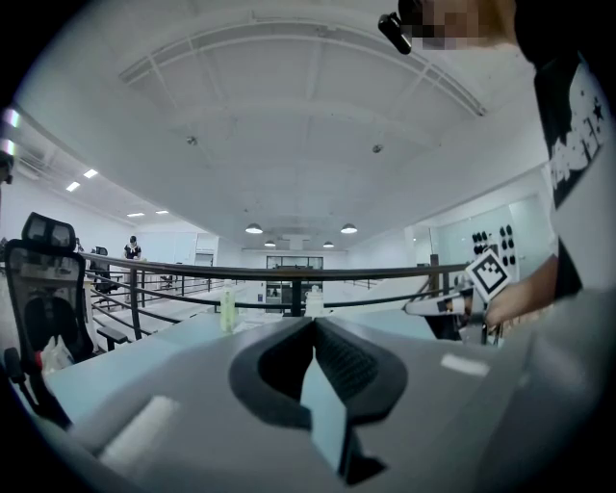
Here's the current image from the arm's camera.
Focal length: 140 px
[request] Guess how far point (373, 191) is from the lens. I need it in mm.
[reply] Depth: 4255 mm.
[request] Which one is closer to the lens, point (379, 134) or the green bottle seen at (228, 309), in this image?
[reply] The green bottle seen at (228, 309) is in front.
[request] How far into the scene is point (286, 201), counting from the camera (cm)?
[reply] The camera is 497.8 cm from point (286, 201).
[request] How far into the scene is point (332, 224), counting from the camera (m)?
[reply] Maybe 6.551 m.
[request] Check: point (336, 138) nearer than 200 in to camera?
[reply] Yes
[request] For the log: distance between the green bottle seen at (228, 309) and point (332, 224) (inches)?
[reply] They're about 247.8 in apart.
